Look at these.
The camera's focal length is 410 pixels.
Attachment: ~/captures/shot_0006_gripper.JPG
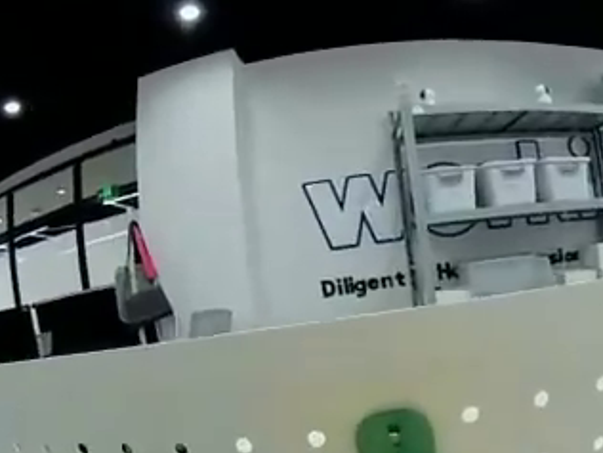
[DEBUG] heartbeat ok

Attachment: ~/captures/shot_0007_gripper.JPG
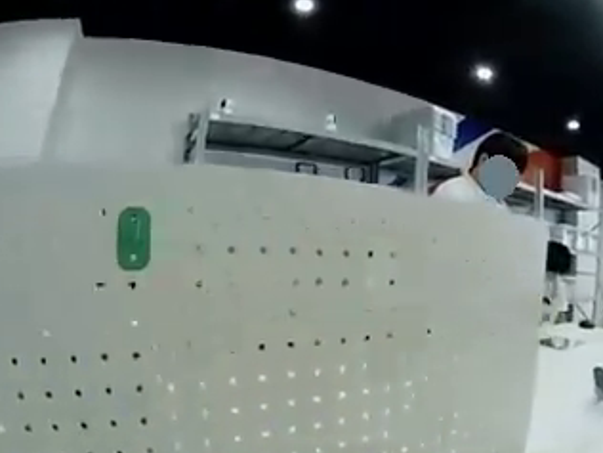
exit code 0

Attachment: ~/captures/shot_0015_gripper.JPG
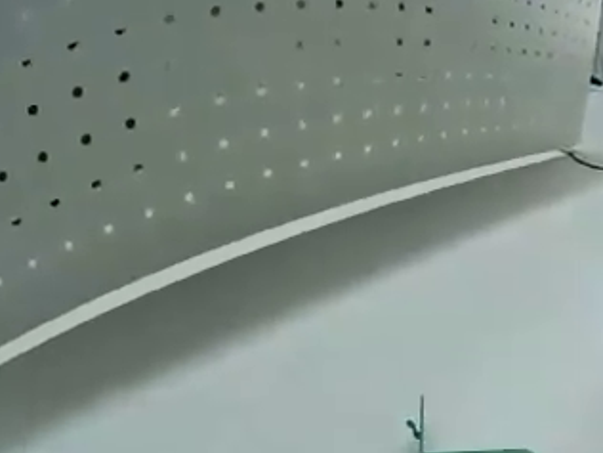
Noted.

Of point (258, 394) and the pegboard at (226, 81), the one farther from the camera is the pegboard at (226, 81).
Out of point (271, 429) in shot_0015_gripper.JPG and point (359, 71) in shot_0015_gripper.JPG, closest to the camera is point (271, 429) in shot_0015_gripper.JPG.
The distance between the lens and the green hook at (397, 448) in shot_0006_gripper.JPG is 11.0 cm.
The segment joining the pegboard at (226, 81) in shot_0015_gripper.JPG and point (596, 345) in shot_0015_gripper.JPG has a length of 24.5 cm.
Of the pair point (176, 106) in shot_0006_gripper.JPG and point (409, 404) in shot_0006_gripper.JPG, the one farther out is point (176, 106) in shot_0006_gripper.JPG.
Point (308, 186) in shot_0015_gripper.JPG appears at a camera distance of 27.3 cm.
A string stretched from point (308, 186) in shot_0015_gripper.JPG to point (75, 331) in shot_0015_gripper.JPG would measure 17.7 cm.
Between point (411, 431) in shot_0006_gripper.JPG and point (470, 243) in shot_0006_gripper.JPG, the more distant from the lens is point (470, 243) in shot_0006_gripper.JPG.
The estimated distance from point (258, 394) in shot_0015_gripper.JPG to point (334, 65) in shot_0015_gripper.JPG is 19.5 cm.
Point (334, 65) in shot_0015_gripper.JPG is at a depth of 24.5 cm.
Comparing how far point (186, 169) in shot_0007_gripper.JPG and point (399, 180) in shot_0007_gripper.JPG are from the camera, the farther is point (399, 180) in shot_0007_gripper.JPG.
